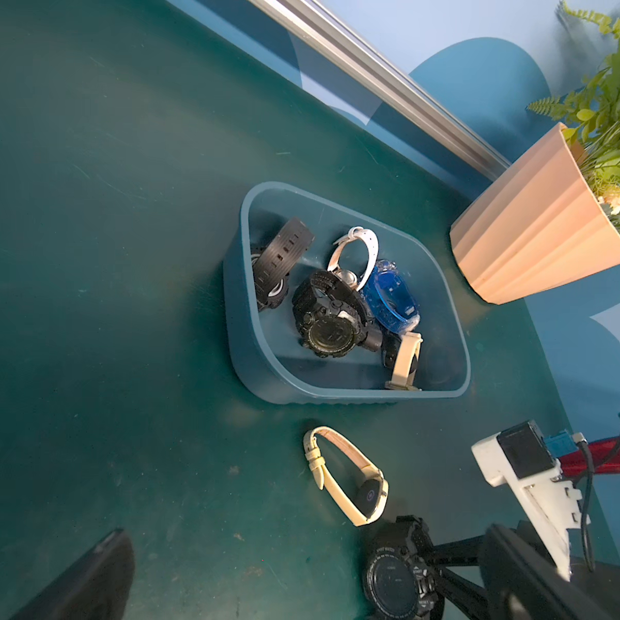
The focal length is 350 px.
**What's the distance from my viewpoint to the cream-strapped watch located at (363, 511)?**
roughly 0.264 meters

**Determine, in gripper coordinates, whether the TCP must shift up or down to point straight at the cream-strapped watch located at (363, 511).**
down

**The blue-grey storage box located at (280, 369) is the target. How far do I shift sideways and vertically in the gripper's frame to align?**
left by 0.017 meters and down by 0.030 meters

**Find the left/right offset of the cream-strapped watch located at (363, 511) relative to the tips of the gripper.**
right by 0.042 meters

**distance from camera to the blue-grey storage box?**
roughly 0.210 meters

